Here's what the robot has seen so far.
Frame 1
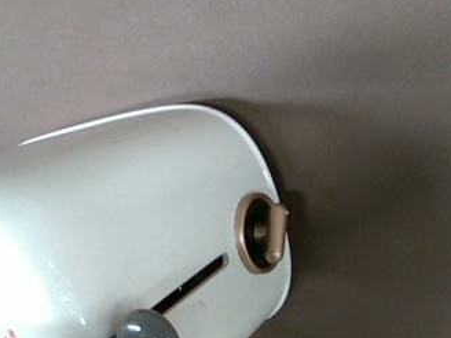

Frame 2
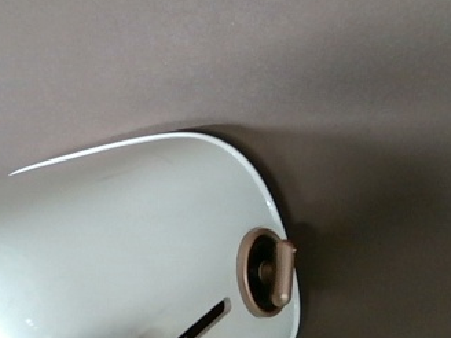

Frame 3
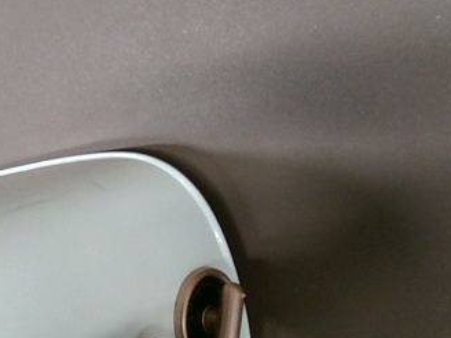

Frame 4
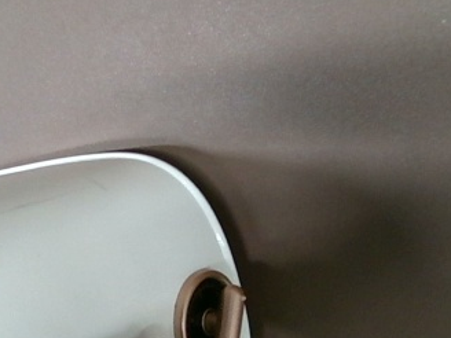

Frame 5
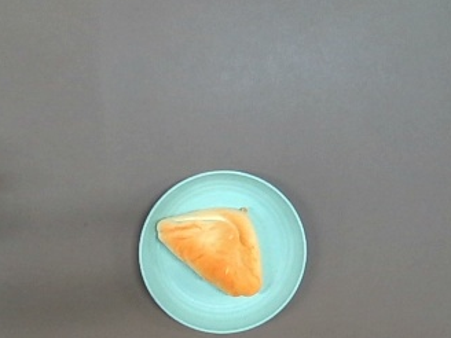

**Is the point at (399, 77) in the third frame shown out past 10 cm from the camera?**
yes

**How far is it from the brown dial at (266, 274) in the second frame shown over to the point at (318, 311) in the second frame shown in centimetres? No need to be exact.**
About 6 cm.

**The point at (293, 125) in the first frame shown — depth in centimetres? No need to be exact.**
Looks like 28 cm.

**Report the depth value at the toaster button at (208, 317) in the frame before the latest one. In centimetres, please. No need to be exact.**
I'd say 20 cm.

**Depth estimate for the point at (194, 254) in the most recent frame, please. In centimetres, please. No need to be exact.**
61 cm.

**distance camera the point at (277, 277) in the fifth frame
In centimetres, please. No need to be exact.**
Roughly 64 cm from the viewpoint.

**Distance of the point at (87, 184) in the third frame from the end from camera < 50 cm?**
yes

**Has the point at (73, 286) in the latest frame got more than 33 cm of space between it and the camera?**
yes

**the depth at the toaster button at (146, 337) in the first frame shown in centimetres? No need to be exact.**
The camera is 16 cm from the toaster button at (146, 337) in the first frame shown.

